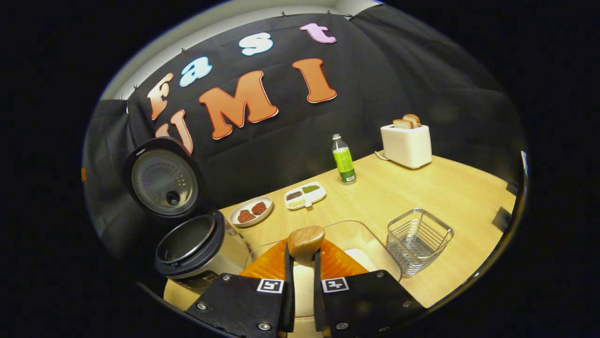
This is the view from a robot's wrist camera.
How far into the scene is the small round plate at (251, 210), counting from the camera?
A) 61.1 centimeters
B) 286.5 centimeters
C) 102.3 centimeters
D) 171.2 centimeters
A)
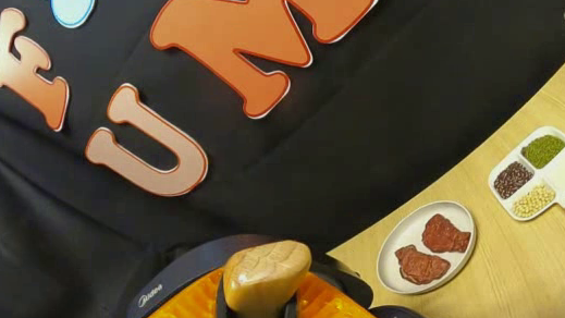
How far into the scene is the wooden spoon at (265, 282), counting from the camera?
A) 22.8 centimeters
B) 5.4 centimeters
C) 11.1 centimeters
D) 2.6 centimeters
C)
